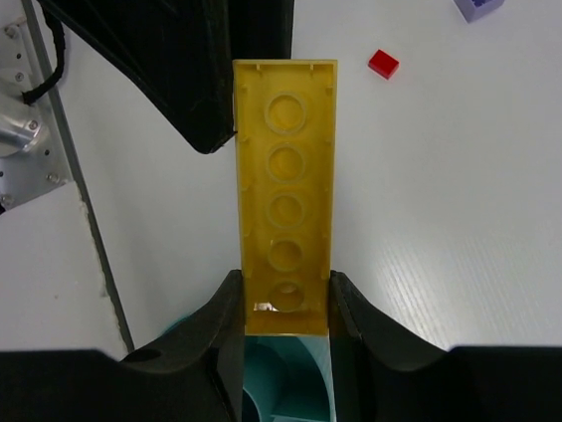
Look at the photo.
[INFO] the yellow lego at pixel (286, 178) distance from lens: 12.9 cm
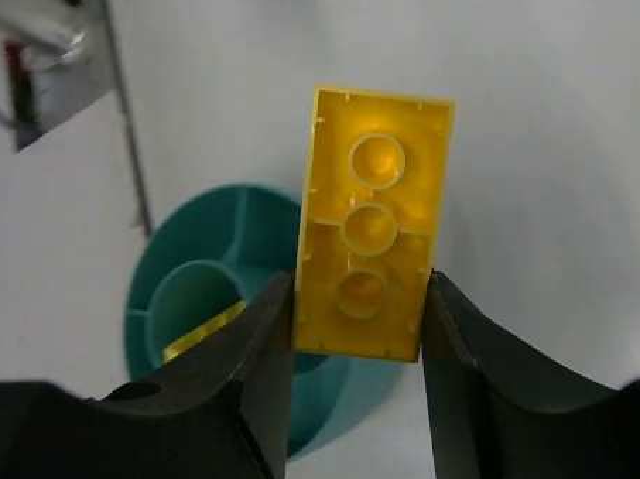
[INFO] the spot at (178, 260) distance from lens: 35.2 cm
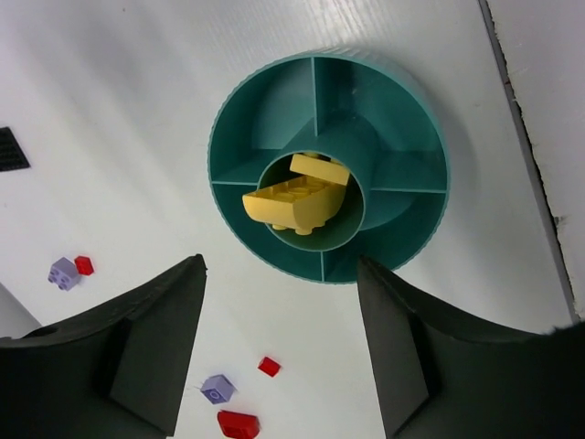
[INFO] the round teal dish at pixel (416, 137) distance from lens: 25.2 cm
